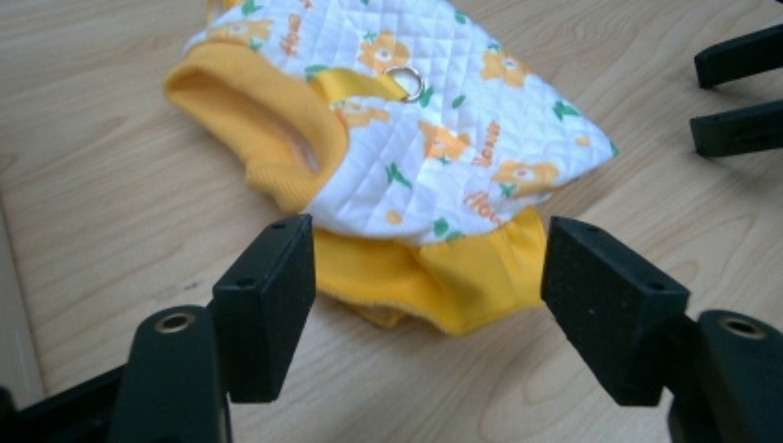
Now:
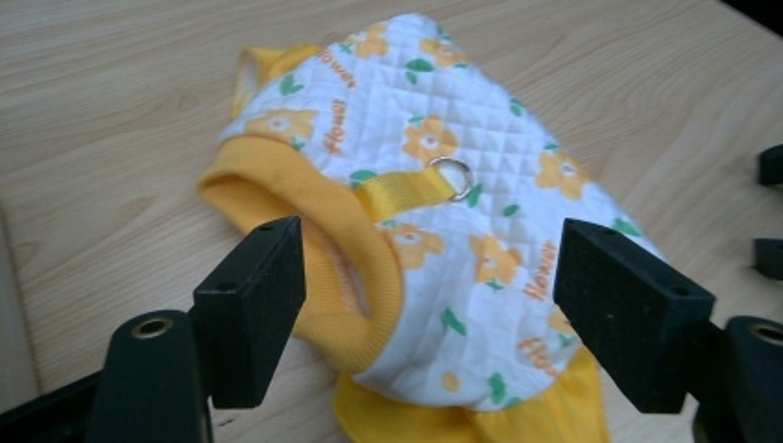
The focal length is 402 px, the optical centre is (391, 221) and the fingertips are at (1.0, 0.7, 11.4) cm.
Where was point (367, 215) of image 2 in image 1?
[321, 101]
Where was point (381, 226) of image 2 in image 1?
[333, 106]
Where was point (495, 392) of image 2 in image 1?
[438, 227]
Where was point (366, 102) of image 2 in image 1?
[322, 20]
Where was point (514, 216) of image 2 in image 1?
[461, 106]
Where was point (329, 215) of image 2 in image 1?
[284, 100]
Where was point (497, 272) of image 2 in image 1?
[446, 151]
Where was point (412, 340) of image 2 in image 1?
[356, 178]
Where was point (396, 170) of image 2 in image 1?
[349, 68]
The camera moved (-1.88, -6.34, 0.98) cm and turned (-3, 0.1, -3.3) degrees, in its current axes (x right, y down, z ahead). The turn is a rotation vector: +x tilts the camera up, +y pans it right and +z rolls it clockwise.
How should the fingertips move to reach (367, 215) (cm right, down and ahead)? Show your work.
In image 1: (321, 101)
Lens distortion: small
Corrected for the turn = (321, 101) rotated by (3, -0.1, 3.3) degrees = (327, 74)
Parallax in y = 74 − 215 = -141 px
Pixels from centre = 74 − 221 = -147 px
Depth = (focal length × move down − pixels from centre × move ahead) / parallax = (402 × (-6.34) − (-147) × 0.98) / (-141) = (-2548.68 − (-144.06)) / (-141) = -2404.62 / (-141) = 17.1 cm
Right of the camera = (x − centre x) × depth / focal length = (367 − 391) × 17.1 / 402 = -1.0 cm
Down from the camera = (y − centre y) × depth / focal length = (215 − 221) × 17.1 / 402 = -0.3 cm
From the fingertips = (right, down, depth) − fingertips = (-1.0, -0.3, 17.1) − (1.0, 0.7, 11.4) = (-2.0, -1.0, 5.7) cm
Between the fingers? no
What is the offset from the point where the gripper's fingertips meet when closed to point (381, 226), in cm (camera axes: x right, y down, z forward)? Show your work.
In image 1: (333, 106)
Lens distortion: small
Corrected for the turn = (333, 106) rotated by (3, -0.1, 3.3) degrees = (339, 80)
Parallax in y = 80 − 226 = -146 px
Pixels from centre = 80 − 221 = -141 px
Depth = (focal length × move down − pixels from centre × move ahead) / parallax = (402 × (-6.34) − (-141) × 0.98) / (-146) = (-2548.68 − (-138.18)) / (-146) = -2410.5 / (-146) = 16.5 cm
Right of the camera = (x − centre x) × depth / focal length = (381 − 391) × 16.5 / 402 = -0.4 cm
Down from the camera = (y − centre y) × depth / focal length = (226 − 221) × 16.5 / 402 = 0.2 cm
From the fingertips = (right, down, depth) − fingertips = (-0.4, 0.2, 16.5) − (1.0, 0.7, 11.4) = (-1.4, -0.5, 5.1) cm
Between the fingers? no
